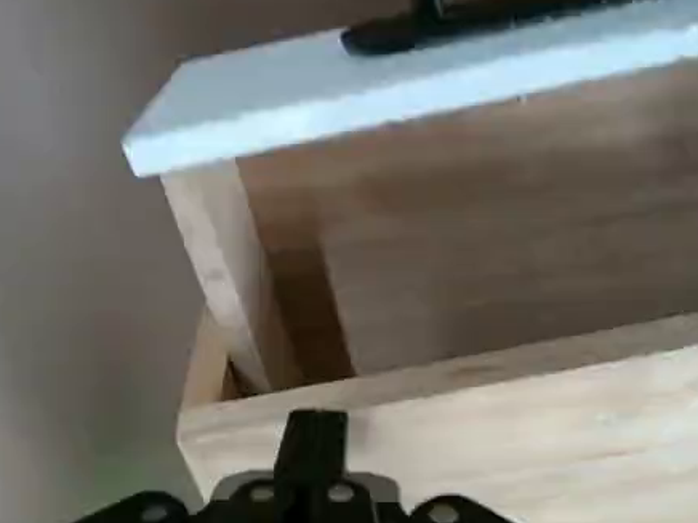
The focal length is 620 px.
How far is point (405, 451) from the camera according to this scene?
173 millimetres

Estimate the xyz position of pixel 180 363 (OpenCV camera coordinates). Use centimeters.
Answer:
(-11.1, 6.7, 41.2)

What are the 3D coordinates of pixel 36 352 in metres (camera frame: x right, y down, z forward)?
(-0.202, 0.059, 0.401)

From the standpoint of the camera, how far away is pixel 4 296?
1.239 feet

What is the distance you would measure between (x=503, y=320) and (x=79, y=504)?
39.1cm

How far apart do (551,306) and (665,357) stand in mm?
83

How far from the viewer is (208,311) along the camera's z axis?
0.201 meters

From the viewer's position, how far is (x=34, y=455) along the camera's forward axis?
0.451m

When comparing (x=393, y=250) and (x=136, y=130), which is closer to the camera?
(x=136, y=130)

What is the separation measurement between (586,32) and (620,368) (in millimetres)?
88

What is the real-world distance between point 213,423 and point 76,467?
0.353m

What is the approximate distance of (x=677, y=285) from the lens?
24.6 centimetres

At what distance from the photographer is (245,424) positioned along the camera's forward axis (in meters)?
0.165

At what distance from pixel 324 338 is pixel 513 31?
0.147 m

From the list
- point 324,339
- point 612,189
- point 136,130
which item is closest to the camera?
point 136,130

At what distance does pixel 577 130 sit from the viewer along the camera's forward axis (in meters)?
0.215

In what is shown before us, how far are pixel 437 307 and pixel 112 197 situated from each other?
0.203 meters

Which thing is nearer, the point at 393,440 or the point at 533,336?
the point at 393,440

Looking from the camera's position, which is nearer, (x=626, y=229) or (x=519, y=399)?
(x=519, y=399)

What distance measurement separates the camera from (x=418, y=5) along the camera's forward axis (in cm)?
14.4

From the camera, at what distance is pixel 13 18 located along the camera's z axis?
0.964ft

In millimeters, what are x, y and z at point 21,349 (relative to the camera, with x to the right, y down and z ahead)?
(-210, 56, 400)

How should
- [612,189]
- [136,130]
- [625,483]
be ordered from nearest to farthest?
[136,130] < [625,483] < [612,189]
